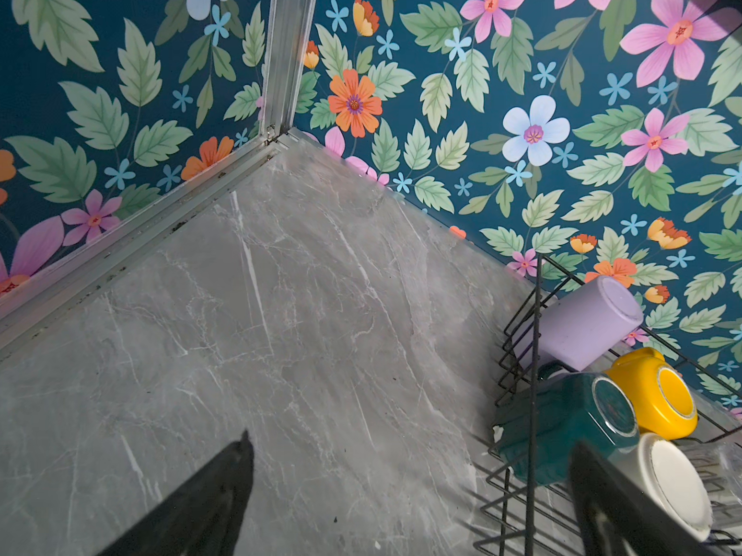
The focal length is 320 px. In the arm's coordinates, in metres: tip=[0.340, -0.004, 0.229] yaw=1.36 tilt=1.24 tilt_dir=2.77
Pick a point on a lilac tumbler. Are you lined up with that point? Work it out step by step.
Lilac tumbler: pixel (594, 318)
Spot straight below the gripper: (280, 538)
Gap right in the image ~ 0.246 m
Gap up in the image ~ 0.165 m
Image right, in the arm's axes = (cos(yaw), sin(yaw)) = (cos(1.36), sin(1.36)) = (0.209, 0.978)
Image up, in the arm's axes = (-sin(yaw), cos(yaw)) = (-0.978, 0.209)
Move = gap right * image right + gap up * image up = 0.246 * (0.209, 0.978) + 0.165 * (-0.978, 0.209) = (-0.110, 0.275) m
Target = tip + move = (0.340, -0.004) + (-0.110, 0.275) = (0.230, 0.271) m
Distance to move = sqrt((-0.110)**2 + 0.275**2) = 0.296 m
Lined up (within 0.02 m)? 0.296 >= 0.02, so no
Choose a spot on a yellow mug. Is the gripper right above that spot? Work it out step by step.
Yellow mug: pixel (651, 384)
Spot straight below the gripper: (280, 538)
Gap right in the image ~ 0.321 m
Gap up in the image ~ 0.119 m
Image right, in the arm's axes = (cos(yaw), sin(yaw)) = (cos(1.36), sin(1.36)) = (0.209, 0.978)
Image up, in the arm's axes = (-sin(yaw), cos(yaw)) = (-0.978, 0.209)
Move = gap right * image right + gap up * image up = 0.321 * (0.209, 0.978) + 0.119 * (-0.978, 0.209) = (-0.049, 0.339) m
Target = tip + move = (0.340, -0.004) + (-0.049, 0.339) = (0.291, 0.335) m
Distance to move = sqrt((-0.049)**2 + 0.339**2) = 0.343 m
Lined up (within 0.02 m)? 0.343 >= 0.02, so no
